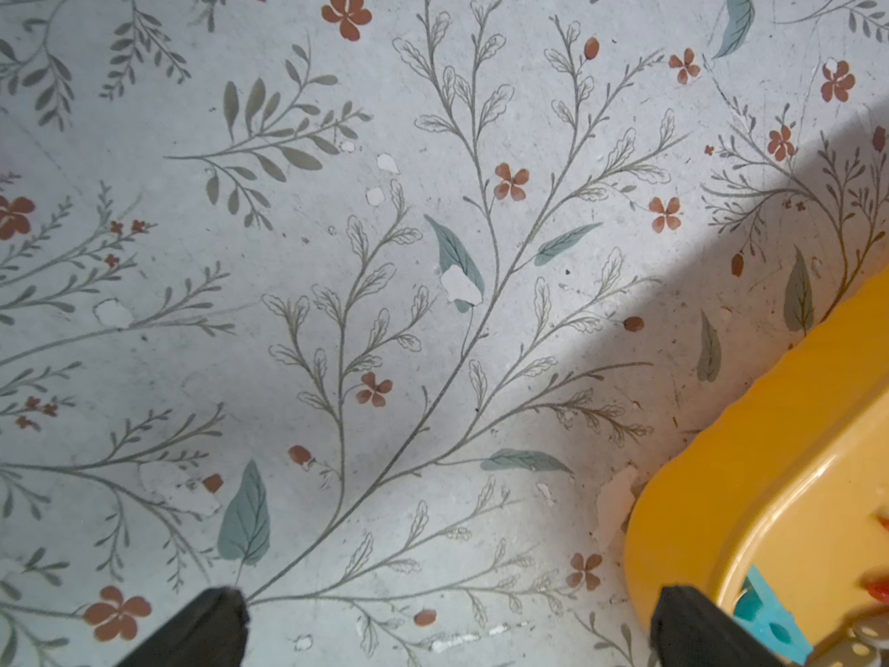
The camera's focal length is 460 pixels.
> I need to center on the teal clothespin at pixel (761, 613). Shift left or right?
Right, as far as I can tell.
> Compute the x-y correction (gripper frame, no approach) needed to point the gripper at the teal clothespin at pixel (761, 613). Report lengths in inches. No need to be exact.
Shift 4 in to the right and 3 in down.
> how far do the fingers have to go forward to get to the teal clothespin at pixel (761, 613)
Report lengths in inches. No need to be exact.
The teal clothespin at pixel (761, 613): 2 in.
